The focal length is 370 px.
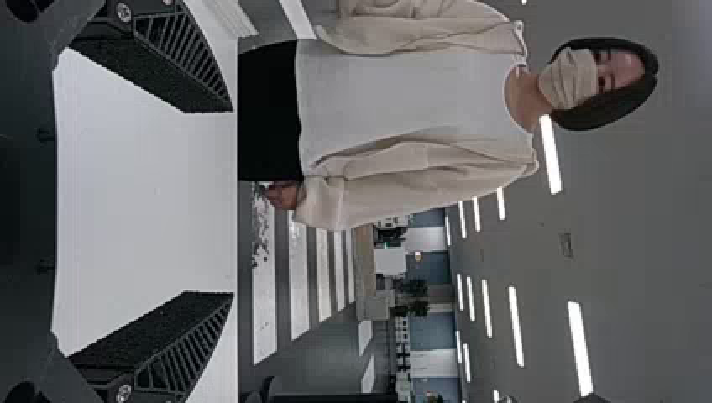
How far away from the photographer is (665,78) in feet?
7.424

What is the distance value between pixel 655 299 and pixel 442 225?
11734 millimetres

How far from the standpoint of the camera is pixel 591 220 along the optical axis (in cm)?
328.8

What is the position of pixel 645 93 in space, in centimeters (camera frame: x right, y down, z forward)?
(64.6, -24.3, 82.2)

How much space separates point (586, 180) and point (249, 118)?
3380 mm

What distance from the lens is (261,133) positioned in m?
0.890

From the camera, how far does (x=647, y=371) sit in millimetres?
2627

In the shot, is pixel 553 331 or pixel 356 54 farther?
pixel 553 331

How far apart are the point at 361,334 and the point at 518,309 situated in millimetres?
2804

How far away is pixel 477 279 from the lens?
29.968ft

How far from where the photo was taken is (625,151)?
2712mm

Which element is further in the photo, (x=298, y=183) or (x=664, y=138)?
(x=664, y=138)

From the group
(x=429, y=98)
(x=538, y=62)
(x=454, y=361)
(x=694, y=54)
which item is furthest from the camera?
(x=454, y=361)

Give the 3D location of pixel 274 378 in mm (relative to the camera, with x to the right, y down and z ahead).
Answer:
(-627, 1288, 2611)

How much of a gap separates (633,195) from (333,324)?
3460mm

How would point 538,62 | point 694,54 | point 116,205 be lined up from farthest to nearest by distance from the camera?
point 538,62, point 694,54, point 116,205

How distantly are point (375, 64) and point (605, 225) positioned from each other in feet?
9.991

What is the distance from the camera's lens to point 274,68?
906mm

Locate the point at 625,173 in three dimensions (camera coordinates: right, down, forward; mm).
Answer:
(1990, -197, 2729)

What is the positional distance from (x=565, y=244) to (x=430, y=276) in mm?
10405

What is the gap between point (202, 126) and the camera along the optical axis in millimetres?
568

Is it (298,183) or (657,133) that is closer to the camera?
(298,183)

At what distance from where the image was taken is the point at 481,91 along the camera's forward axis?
0.871 meters
